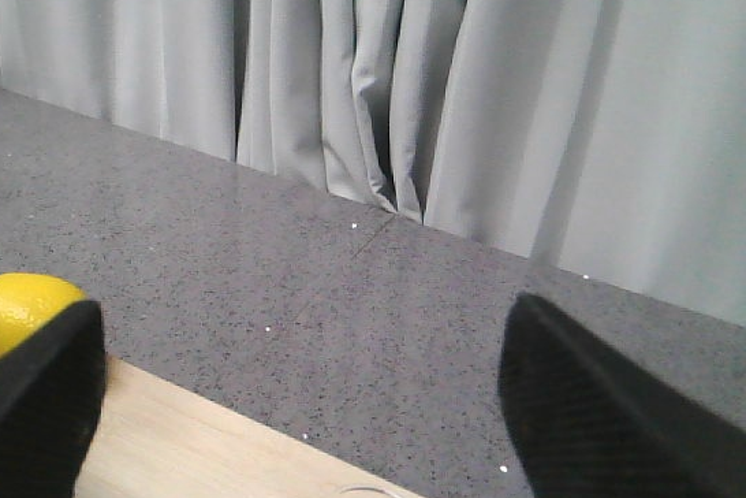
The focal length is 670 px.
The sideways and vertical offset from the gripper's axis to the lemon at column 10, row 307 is 17 centimeters left and 14 centimeters down.
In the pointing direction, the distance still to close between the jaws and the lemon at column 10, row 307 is 23 centimeters.
